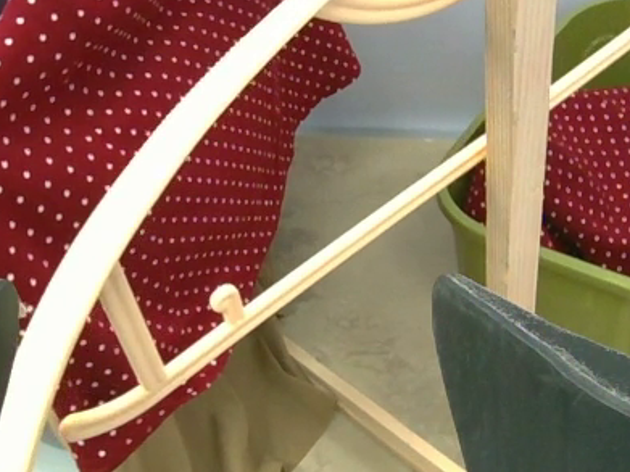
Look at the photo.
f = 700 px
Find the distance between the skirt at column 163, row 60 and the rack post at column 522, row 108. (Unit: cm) 22.0 centimeters
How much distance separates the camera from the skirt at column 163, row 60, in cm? 39.8 centimeters
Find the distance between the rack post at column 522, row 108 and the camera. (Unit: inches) 10.3 inches
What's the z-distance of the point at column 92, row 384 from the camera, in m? 0.359 meters
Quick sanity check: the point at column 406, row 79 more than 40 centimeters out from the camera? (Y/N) Y
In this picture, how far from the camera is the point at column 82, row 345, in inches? 13.9 inches
